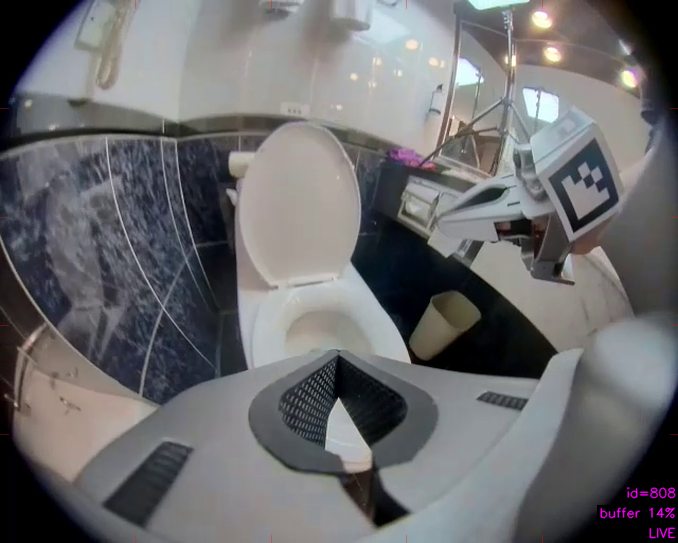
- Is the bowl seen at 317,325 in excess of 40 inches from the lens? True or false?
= false
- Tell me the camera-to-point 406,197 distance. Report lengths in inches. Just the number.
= 22.3
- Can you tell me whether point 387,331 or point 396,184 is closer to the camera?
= point 387,331
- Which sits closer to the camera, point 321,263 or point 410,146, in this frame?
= point 321,263
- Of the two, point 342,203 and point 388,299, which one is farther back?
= point 388,299
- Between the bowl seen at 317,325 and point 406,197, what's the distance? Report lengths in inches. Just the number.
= 22.7
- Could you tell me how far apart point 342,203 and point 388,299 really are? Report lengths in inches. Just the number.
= 32.7
